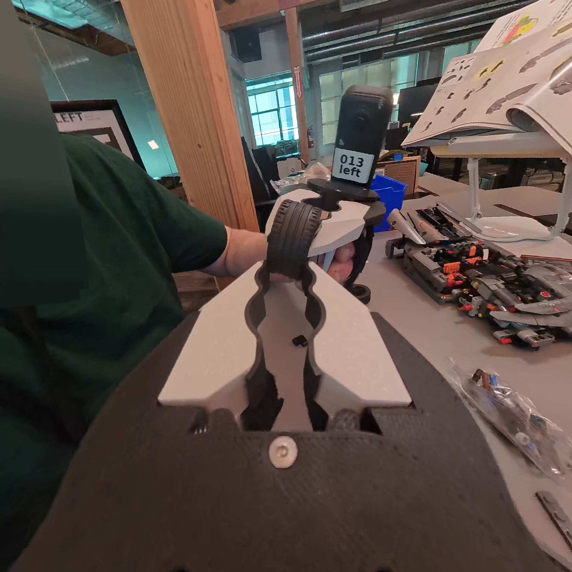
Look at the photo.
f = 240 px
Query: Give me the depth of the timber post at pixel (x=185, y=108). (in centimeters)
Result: 66
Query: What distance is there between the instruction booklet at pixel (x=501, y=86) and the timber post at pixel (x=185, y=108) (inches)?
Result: 28
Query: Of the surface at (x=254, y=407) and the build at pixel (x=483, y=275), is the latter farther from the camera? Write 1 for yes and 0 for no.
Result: 1
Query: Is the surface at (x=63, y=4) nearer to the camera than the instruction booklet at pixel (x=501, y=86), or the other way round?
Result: instruction booklet at pixel (x=501, y=86)
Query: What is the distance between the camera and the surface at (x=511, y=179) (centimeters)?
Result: 95
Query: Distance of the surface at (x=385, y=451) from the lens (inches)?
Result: 2
